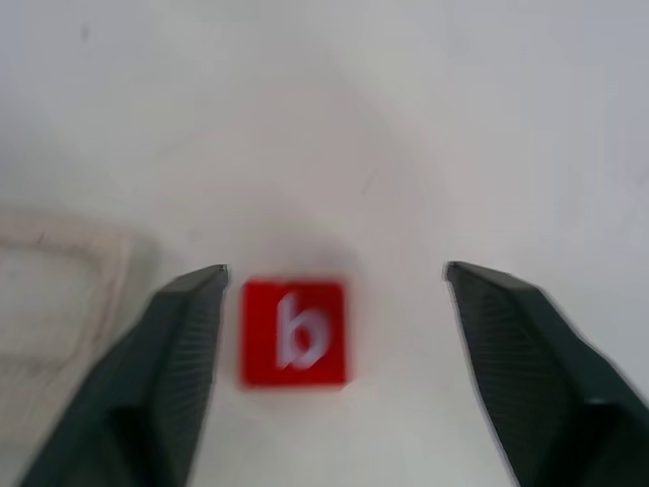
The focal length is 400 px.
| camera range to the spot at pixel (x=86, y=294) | 12.6 cm |
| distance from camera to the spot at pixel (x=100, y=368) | 6.2 cm |
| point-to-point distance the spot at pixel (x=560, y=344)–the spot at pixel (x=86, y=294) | 12.9 cm |
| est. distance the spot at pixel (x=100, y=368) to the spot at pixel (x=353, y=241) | 9.6 cm |
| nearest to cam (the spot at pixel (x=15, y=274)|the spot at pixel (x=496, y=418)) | the spot at pixel (x=496, y=418) |
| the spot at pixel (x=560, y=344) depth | 6.4 cm |
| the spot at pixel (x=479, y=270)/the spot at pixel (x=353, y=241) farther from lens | the spot at pixel (x=353, y=241) |
